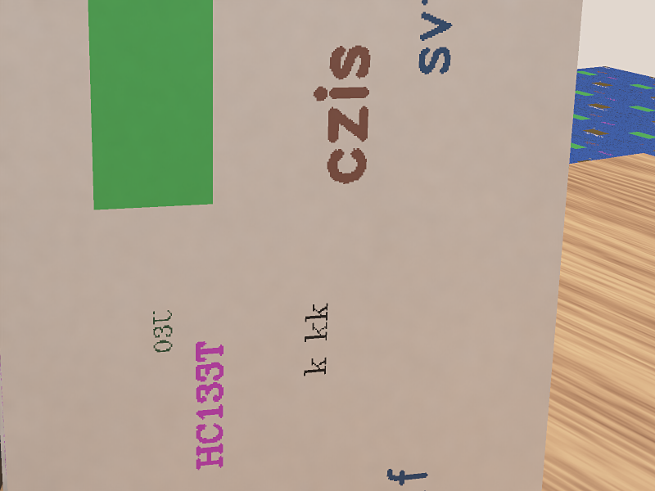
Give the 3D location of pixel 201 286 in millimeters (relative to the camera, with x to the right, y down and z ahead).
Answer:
(-31, 10, 325)

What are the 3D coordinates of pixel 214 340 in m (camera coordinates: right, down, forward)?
(-0.028, 0.024, 0.331)

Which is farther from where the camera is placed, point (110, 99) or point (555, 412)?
point (555, 412)

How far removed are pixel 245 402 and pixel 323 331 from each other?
27 millimetres

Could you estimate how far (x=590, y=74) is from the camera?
5959mm

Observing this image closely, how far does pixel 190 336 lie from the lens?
0.33 meters

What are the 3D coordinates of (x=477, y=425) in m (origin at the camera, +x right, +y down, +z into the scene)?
(0.041, 0.049, 0.359)

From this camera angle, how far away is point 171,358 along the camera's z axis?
0.33m

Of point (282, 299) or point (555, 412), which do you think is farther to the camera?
point (555, 412)

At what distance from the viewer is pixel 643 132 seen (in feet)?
15.84

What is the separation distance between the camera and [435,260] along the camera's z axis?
341 mm

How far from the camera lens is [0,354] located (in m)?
0.32

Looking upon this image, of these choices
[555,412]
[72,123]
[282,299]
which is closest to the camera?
[72,123]

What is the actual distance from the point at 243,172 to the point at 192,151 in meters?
0.01

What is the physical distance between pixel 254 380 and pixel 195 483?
0.03m

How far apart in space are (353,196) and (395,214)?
1.3cm

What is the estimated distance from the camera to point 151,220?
31.7 centimetres

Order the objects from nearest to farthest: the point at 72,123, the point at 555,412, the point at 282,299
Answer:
1. the point at 72,123
2. the point at 282,299
3. the point at 555,412

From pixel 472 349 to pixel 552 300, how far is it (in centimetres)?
2.5

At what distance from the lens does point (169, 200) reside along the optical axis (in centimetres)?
31.7

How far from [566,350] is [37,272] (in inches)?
12.97

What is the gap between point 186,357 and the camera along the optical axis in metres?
0.33
